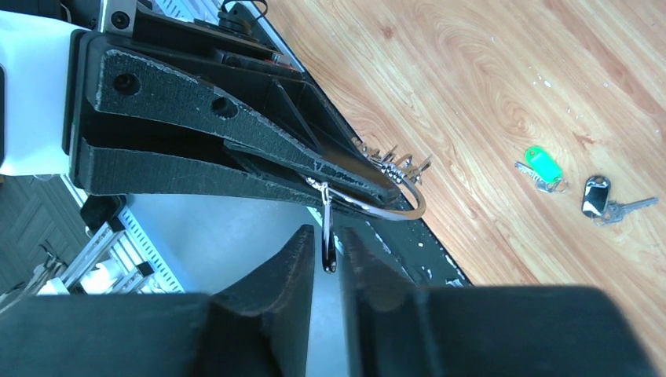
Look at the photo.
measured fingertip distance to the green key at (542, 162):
35.3 centimeters
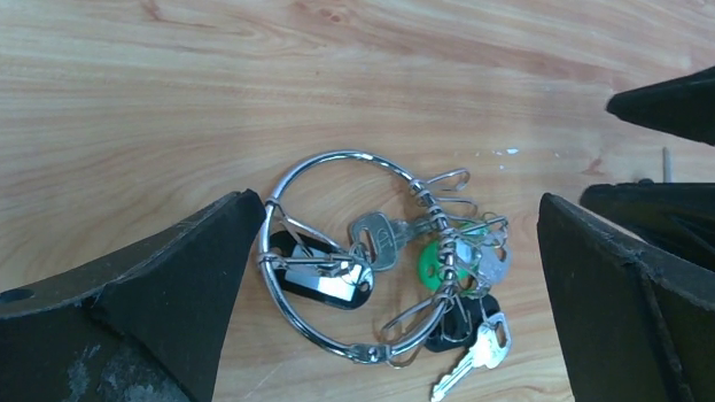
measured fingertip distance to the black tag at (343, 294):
6.4 centimeters
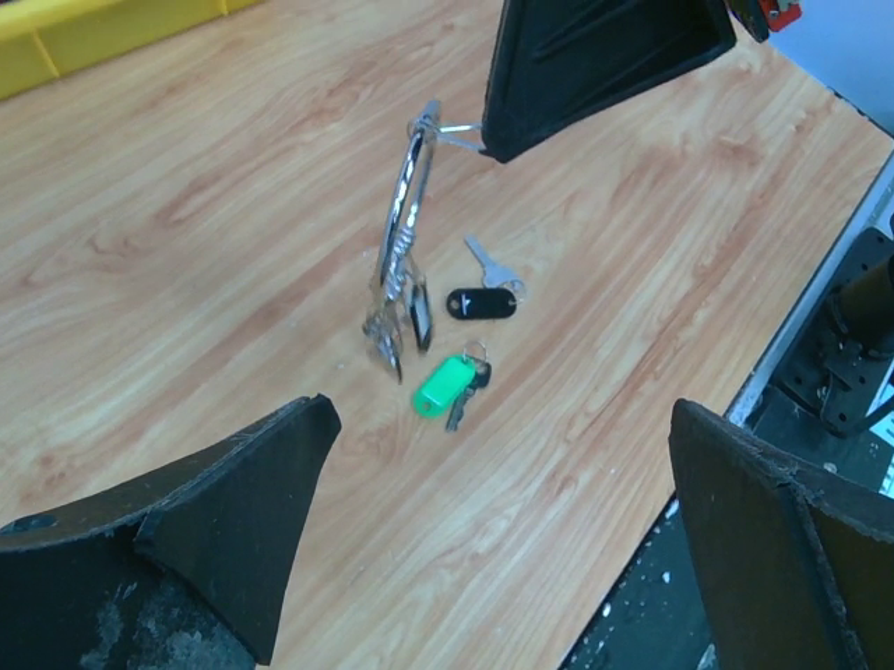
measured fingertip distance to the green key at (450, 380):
23.3 centimeters
